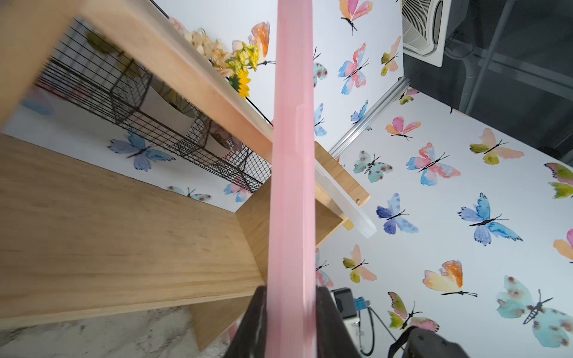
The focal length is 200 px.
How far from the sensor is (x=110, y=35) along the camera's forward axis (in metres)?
0.082

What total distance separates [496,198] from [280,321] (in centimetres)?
81.0

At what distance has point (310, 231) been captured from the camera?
0.084m

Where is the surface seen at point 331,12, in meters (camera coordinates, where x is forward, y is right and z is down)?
(0.517, 0.108, -0.411)

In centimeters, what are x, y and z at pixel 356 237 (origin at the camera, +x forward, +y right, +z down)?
(75.4, 25.3, 19.2)

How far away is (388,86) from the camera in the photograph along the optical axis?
82.5 cm

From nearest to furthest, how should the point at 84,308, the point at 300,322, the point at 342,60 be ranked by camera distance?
the point at 300,322 < the point at 84,308 < the point at 342,60

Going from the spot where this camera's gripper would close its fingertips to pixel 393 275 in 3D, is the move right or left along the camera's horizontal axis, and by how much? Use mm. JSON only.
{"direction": "right", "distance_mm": 344}

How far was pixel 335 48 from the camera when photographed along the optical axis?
59.1 centimetres

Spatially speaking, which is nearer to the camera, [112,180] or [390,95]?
[112,180]

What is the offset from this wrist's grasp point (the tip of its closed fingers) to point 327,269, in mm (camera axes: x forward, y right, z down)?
(668, 146, 259)

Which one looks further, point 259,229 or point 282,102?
point 259,229

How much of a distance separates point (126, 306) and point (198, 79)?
0.231 metres

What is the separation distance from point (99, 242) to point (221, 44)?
399 mm

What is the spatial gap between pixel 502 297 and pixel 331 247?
47.7 cm

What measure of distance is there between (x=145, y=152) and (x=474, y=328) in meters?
0.982

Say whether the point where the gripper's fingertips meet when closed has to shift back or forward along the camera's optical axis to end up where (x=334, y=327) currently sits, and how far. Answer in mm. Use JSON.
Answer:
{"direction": "back", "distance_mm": 28}

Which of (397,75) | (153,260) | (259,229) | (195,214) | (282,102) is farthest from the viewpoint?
(397,75)

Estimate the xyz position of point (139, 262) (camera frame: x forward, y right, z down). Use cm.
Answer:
(24.6, -18.4, 9.2)

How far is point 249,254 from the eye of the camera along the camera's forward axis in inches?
17.85

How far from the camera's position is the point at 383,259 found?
690 millimetres

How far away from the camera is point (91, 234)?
0.224m

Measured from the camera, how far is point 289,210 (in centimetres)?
8.5

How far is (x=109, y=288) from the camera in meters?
0.205

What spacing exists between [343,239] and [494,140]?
0.573 metres

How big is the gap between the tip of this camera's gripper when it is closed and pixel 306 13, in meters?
0.134

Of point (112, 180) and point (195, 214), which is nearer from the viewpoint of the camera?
point (112, 180)
